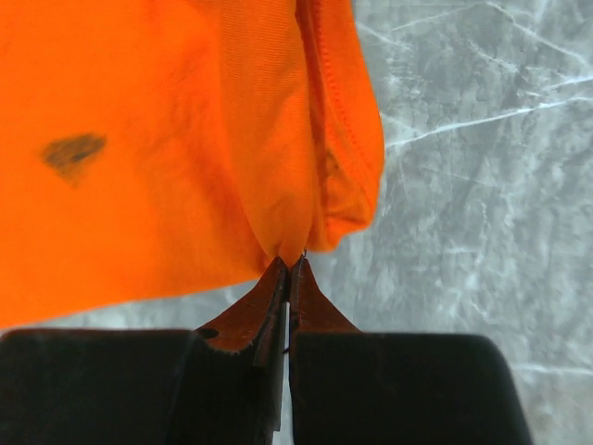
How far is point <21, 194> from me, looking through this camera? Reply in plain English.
The distance from the camera to point <21, 194> is 13.6 cm.

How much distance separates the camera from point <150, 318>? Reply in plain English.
Point <150, 318> is at a depth of 17.9 cm.

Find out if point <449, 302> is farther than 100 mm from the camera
yes

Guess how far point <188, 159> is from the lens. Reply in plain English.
The range from the camera to point <188, 159> is 14.1 cm.

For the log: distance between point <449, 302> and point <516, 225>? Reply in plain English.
Point <449, 302> and point <516, 225> sit about 5.4 cm from each other.

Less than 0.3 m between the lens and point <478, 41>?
yes

